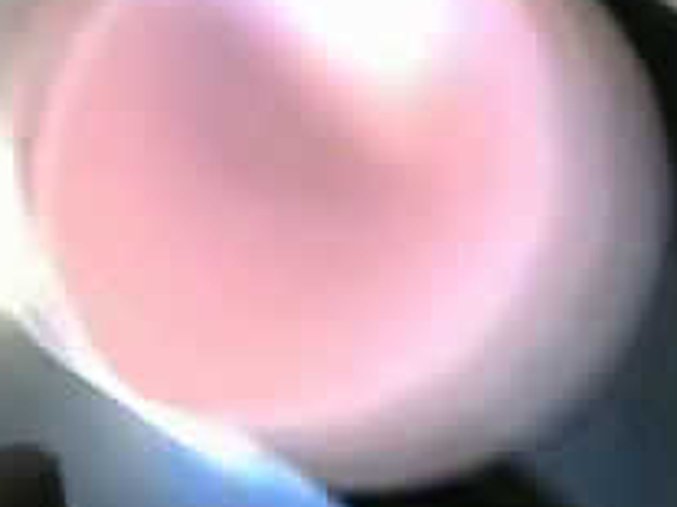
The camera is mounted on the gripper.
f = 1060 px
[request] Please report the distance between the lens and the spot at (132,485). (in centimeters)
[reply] 23.8
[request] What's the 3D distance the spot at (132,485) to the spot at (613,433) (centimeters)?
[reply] 10.6
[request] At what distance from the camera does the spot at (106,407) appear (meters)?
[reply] 0.234
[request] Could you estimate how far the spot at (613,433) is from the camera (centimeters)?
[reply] 23.9
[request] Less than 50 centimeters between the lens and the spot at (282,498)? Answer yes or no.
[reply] yes
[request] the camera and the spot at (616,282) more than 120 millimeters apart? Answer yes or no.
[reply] yes
